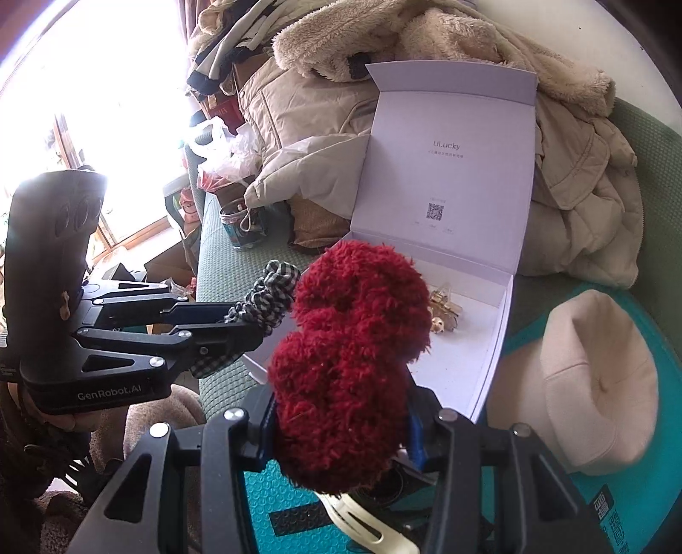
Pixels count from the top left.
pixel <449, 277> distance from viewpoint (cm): 30.8
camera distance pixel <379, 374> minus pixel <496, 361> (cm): -9.8
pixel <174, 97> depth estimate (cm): 118.3
